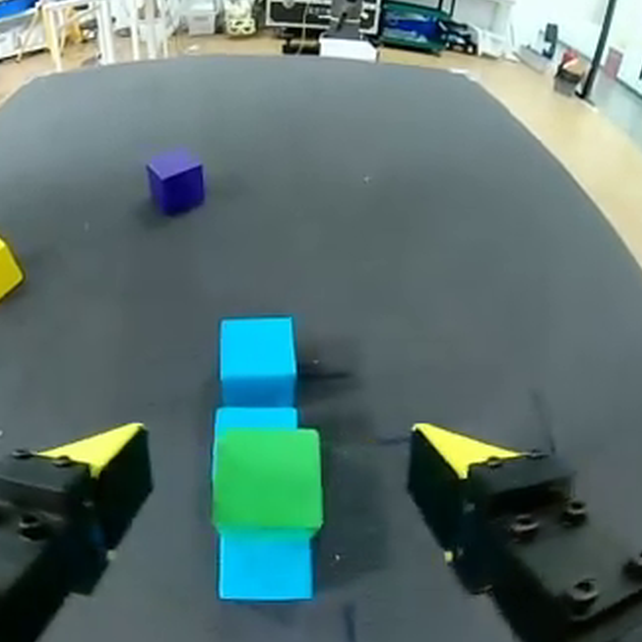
**Question:** For my lab report, what is the width of the small purple cube at column 174, row 174? Report lengths in m.
**Answer:** 0.034

**Question:** camera to the small purple cube at column 174, row 174 distance pls
Report lengths in m.
**Answer:** 0.254

